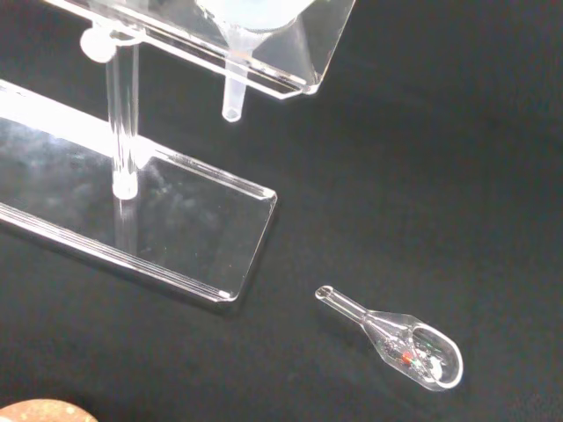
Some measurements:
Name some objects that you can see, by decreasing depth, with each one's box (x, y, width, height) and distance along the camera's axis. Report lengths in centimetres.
clear acrylic stand: [0, 0, 354, 302]; 37.4 cm
clear glass scoop: [316, 286, 147, 105]; 35.4 cm

